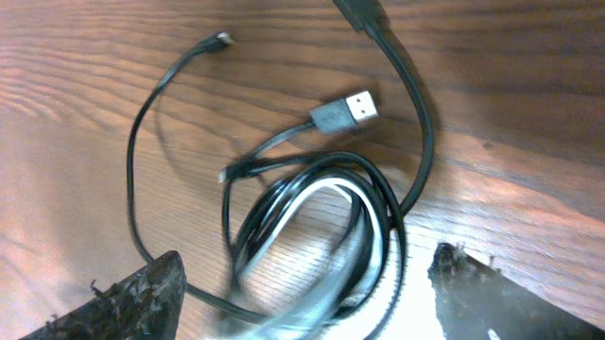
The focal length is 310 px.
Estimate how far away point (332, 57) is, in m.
0.167
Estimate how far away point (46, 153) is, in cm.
35.7
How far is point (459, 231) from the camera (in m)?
0.144
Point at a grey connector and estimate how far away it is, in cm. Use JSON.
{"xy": [337, 116], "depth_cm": 16.0}
